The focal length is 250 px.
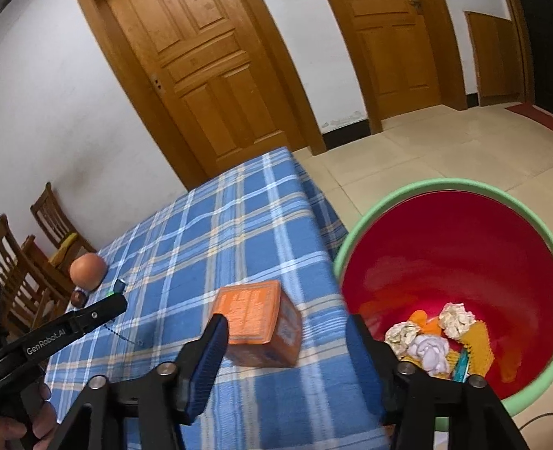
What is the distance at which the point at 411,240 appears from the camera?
27.5 cm

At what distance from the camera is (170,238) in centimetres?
36.2

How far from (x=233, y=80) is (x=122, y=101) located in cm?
74.2

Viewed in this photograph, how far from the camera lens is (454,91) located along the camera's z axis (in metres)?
1.473

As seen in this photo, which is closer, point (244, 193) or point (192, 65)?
point (244, 193)

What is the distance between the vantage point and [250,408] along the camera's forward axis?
136 mm

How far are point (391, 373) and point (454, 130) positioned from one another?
1846 millimetres

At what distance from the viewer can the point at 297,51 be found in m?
1.245

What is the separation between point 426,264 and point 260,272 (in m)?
0.229

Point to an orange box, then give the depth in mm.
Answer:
[260, 322], 135 mm

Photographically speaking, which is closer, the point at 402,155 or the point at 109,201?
the point at 402,155

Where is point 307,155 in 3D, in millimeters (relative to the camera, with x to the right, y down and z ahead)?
(213, -493, 1716)

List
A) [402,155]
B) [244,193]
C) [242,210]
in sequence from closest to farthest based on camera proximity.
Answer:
[242,210]
[244,193]
[402,155]

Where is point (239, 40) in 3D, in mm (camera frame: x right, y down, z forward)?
(-260, -1231, 1329)

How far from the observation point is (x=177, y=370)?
2.70 inches

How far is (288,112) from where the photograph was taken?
5.487ft

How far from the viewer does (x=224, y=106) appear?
1603mm

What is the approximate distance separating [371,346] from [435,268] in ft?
0.942
